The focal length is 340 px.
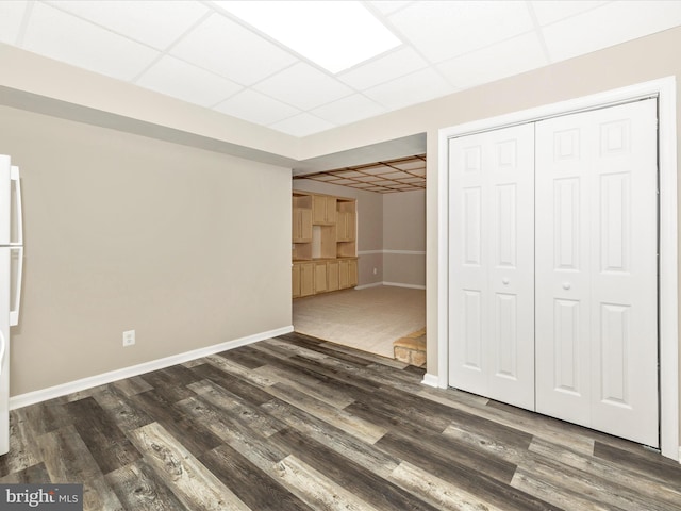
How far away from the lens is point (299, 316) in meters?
5.66

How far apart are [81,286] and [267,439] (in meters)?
2.11

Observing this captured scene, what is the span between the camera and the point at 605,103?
7.31 feet

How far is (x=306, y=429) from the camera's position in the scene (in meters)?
2.32

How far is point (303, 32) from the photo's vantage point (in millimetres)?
2070

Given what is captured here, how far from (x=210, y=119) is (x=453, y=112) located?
2281mm

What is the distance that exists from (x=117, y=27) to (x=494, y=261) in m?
3.02

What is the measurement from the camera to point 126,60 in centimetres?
239

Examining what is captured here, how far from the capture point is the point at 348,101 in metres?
3.09

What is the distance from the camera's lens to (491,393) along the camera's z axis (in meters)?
2.76

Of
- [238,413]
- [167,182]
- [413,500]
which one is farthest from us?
[167,182]

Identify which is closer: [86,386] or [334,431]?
[334,431]

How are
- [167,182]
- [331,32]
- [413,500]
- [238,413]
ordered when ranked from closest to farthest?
[413,500], [331,32], [238,413], [167,182]

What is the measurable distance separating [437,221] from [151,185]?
277cm

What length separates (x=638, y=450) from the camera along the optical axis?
6.82 feet

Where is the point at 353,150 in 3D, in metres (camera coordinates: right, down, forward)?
(0.15, -1.16, 3.75)

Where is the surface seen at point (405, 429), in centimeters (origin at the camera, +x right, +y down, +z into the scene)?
(45, 119, 232)

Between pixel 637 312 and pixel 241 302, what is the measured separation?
3.69 meters

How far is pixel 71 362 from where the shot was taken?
2885mm

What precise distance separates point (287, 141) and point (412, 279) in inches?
232

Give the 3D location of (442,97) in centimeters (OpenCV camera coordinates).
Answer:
(89, -138, 296)

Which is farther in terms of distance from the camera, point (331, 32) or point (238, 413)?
point (238, 413)

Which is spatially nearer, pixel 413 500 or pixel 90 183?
pixel 413 500
